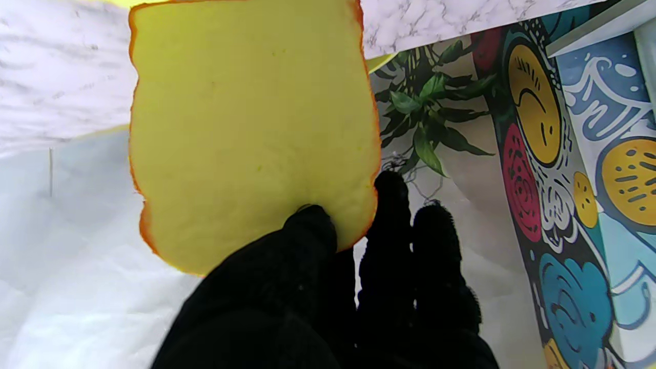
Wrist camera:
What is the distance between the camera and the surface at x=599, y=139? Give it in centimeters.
~59.8 centimeters.
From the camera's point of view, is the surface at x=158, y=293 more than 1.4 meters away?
No.
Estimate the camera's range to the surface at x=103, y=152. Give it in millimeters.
~762 millimeters.
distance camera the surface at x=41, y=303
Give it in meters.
~0.764 meters.
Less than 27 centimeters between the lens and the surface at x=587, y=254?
No.
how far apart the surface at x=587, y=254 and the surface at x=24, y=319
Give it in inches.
~56.7 inches.
